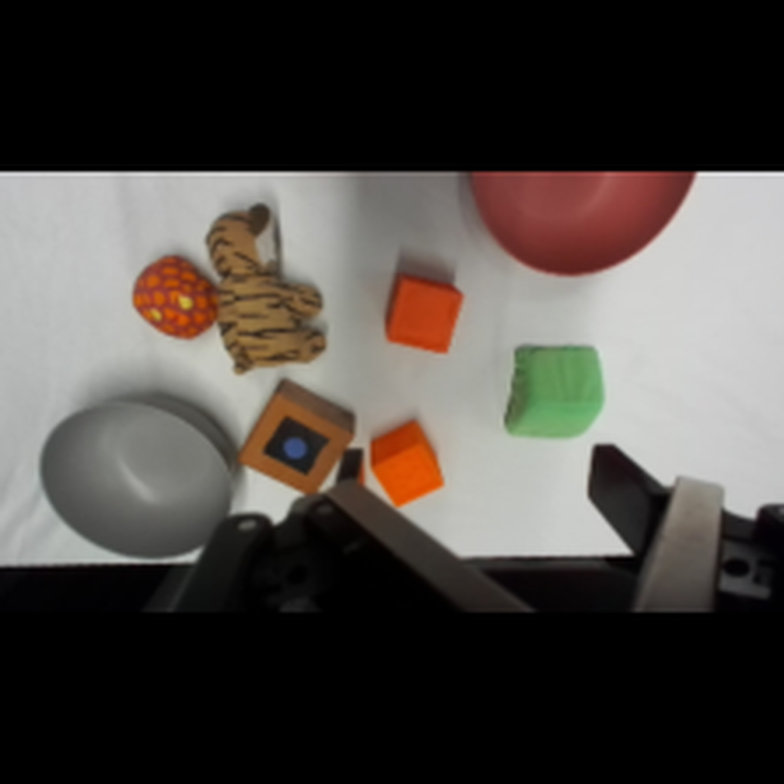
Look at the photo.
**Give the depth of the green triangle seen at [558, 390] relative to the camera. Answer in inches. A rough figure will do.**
16 in

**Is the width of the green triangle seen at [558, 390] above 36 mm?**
yep

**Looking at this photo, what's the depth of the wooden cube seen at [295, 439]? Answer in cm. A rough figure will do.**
42 cm

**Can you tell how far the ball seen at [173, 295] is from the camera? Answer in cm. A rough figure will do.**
35 cm

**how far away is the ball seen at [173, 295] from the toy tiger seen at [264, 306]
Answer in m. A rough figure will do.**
0.08 m

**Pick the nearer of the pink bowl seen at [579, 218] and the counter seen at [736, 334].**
the pink bowl

